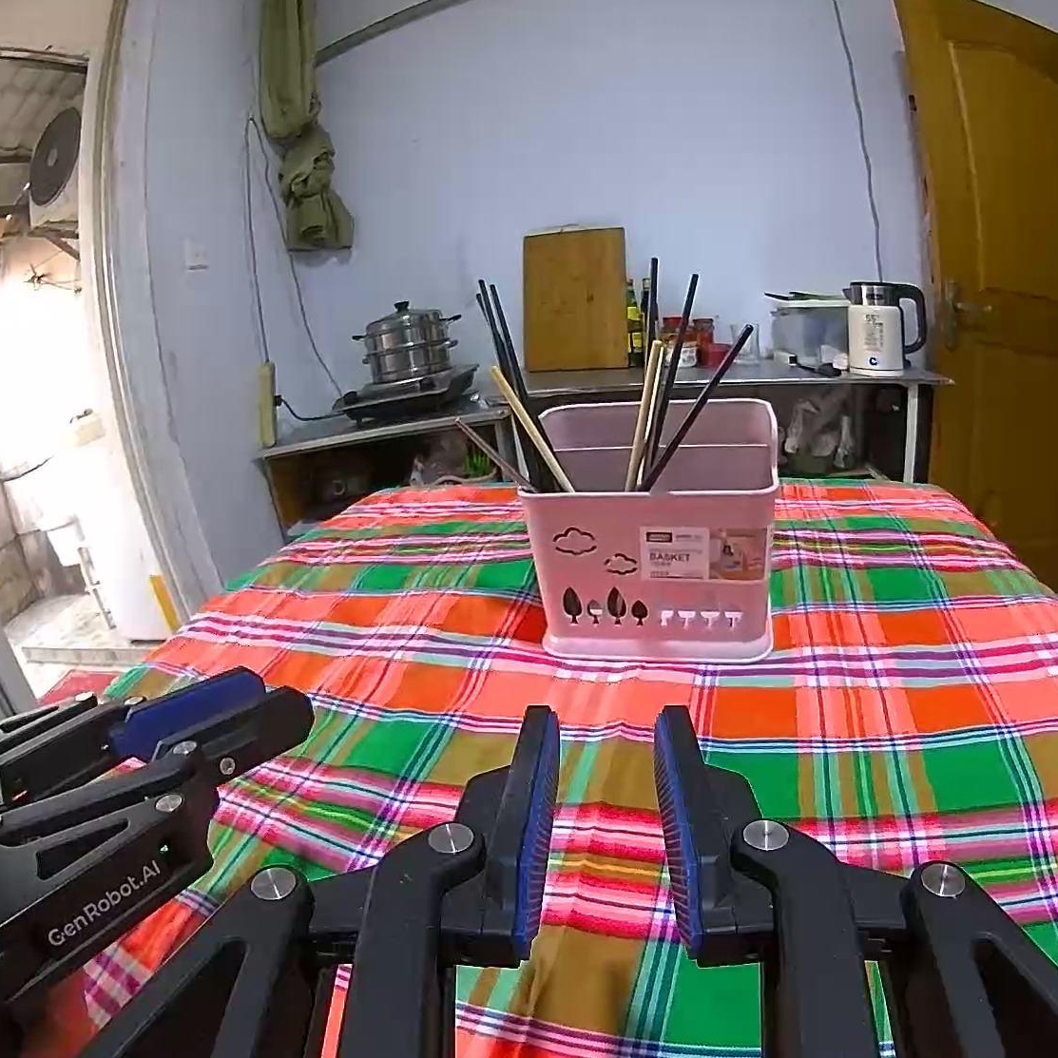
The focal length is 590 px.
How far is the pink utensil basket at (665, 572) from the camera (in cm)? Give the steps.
True size ~ 13.9 cm
Edges: (528, 530), (772, 530)
Size in the image = 772 - 528 = 244 px
Distance = focal length * true size / size in the image = 590 * 13.9 / 244 = 33.6 cm
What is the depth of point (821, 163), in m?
1.379
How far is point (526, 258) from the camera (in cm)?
158.2
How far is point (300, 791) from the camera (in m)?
0.271
